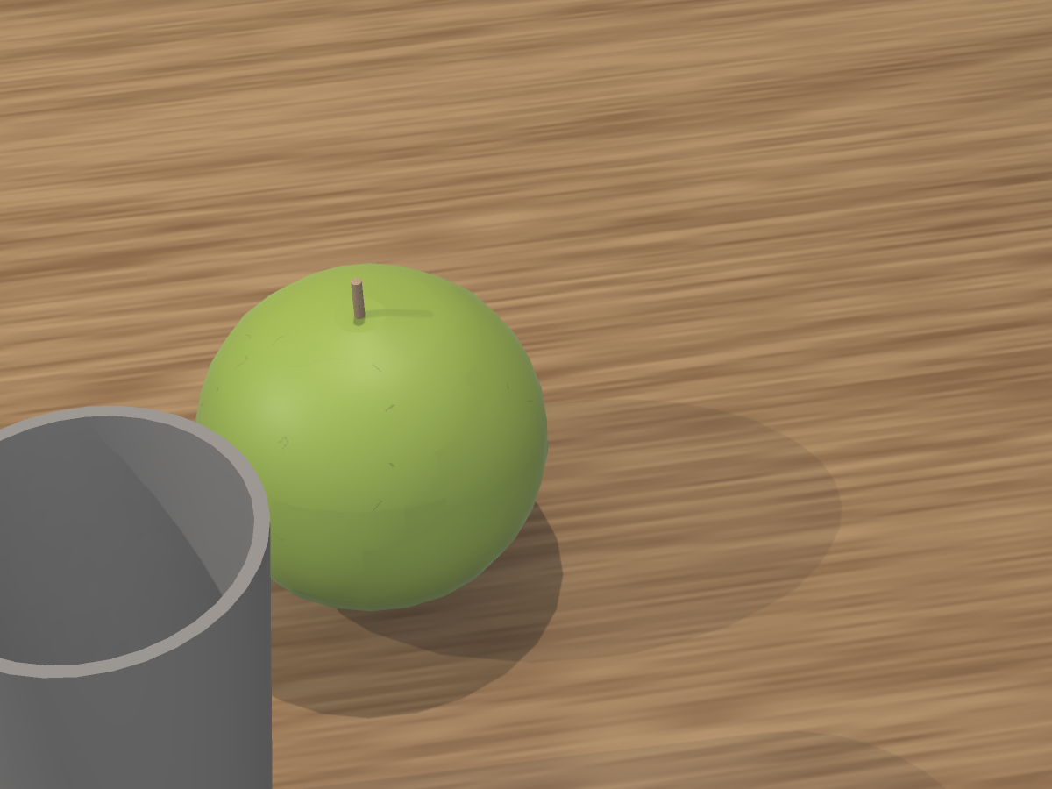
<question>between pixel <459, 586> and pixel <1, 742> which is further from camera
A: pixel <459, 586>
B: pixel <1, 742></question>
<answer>A</answer>
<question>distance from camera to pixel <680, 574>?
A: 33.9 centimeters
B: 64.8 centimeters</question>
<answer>B</answer>
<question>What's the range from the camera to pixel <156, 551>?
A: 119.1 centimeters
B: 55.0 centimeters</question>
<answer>B</answer>
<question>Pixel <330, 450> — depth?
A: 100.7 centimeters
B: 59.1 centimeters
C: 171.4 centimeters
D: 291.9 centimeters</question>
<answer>B</answer>
